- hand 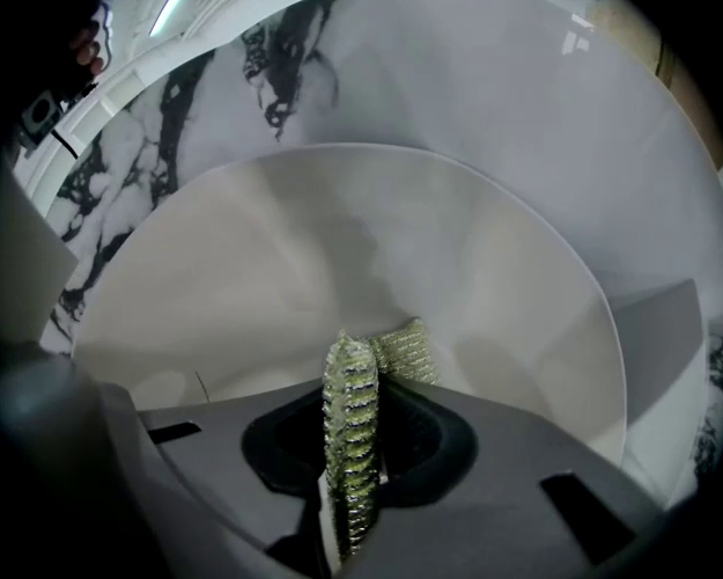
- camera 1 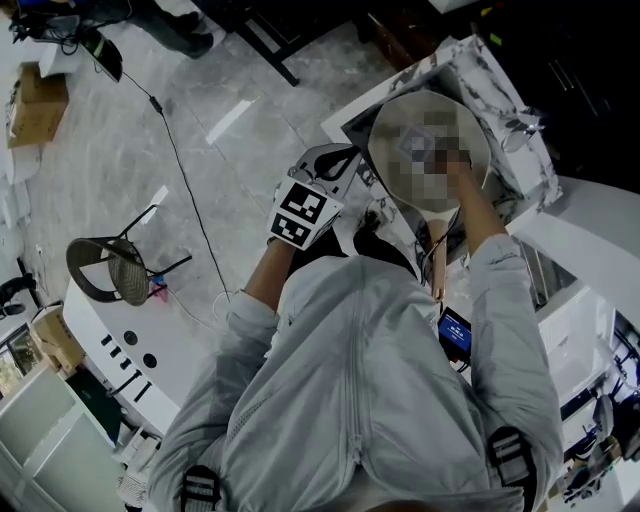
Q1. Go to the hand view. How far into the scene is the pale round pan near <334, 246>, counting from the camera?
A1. Approximately 4.3 inches.

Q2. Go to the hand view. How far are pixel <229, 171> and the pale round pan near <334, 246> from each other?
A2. I'd say 3.8 inches.

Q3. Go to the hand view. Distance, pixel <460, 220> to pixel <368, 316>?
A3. 3.2 inches or so.

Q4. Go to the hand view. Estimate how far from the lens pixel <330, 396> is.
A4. 3.0 inches or so.

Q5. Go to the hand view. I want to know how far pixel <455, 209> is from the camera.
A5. Approximately 3.6 inches.

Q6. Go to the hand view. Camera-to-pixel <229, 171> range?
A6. Somewhere near 3.7 inches.

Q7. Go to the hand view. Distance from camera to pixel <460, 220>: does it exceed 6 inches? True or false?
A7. False.

